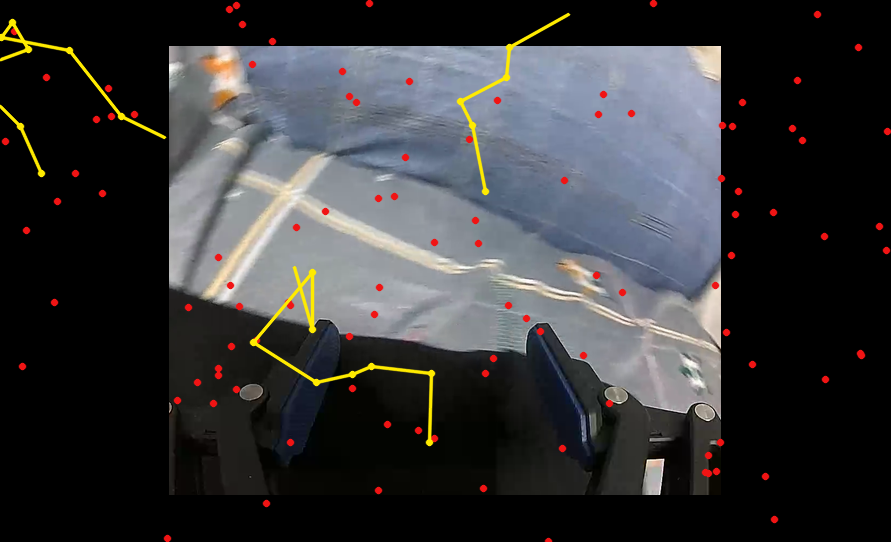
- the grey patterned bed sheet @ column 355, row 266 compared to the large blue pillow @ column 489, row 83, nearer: the grey patterned bed sheet
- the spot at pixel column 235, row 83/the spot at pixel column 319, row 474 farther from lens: the spot at pixel column 235, row 83
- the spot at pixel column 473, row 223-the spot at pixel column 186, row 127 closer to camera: the spot at pixel column 186, row 127
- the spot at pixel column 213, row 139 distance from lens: 24 cm
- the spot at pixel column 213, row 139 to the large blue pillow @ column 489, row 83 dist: 30 cm
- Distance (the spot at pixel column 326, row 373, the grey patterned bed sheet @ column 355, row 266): 15 cm
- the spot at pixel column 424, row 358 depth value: 19 cm
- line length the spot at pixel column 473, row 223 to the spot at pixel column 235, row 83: 31 cm
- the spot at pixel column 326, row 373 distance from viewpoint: 10 cm
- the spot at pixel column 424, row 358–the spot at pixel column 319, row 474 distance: 9 cm
